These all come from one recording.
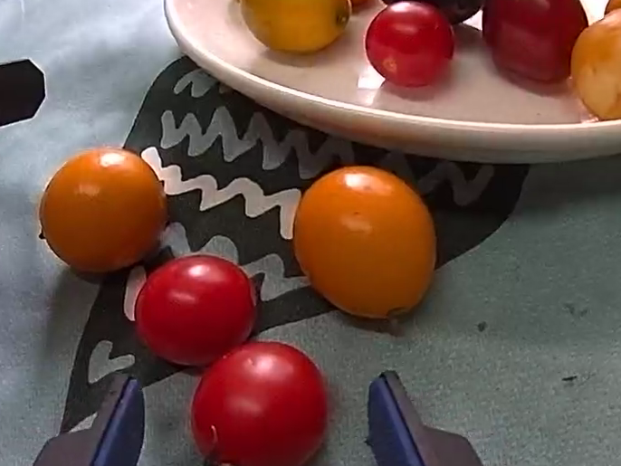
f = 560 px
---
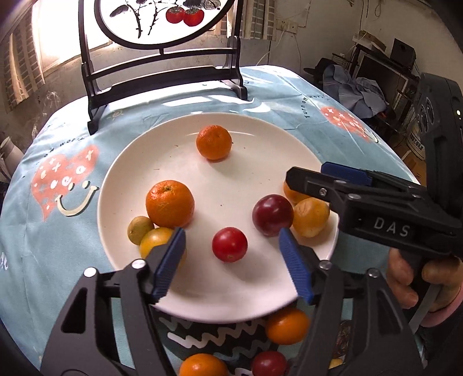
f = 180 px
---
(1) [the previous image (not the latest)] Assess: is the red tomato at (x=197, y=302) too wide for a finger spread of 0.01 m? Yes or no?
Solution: Yes
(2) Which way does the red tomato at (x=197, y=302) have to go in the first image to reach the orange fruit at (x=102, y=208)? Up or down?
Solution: up
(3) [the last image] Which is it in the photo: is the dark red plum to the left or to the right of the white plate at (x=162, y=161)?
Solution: right
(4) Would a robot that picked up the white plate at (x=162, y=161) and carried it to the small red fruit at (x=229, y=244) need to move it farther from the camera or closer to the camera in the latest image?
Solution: closer
